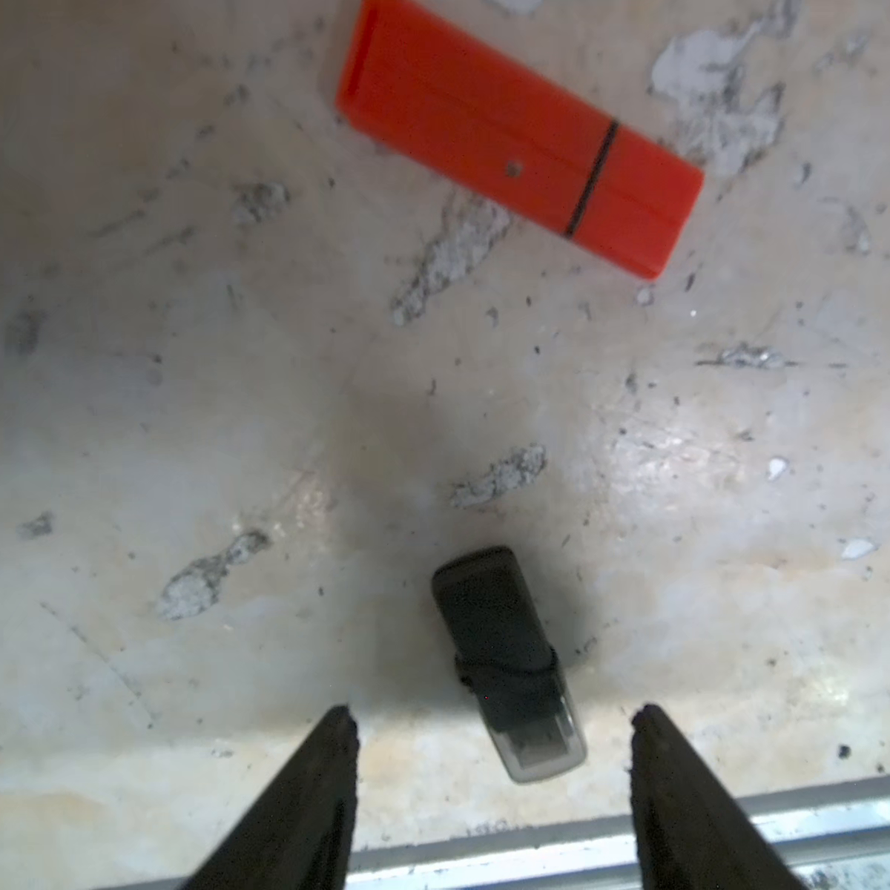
The orange flash drive at (x=520, y=139) is the target. How far do I shift sideways and vertically to align?
(1) right 2 mm, up 93 mm
(2) right 2 mm, down 93 mm
(1) right 2 mm, up 93 mm
how much further forward from fingertips to the black flash drive at (x=492, y=618)
(1) 14 mm
(2) 129 mm
(3) 61 mm
(4) 29 mm
(1) 14 mm
Along the line the hand is pointing, how far ahead of the fingertips does the orange flash drive at (x=520, y=139) lie?
(1) 23 mm
(2) 42 mm
(1) 23 mm
The black flash drive at (x=492, y=618), left or right of the fingertips, and how much in mm?
left 3 mm
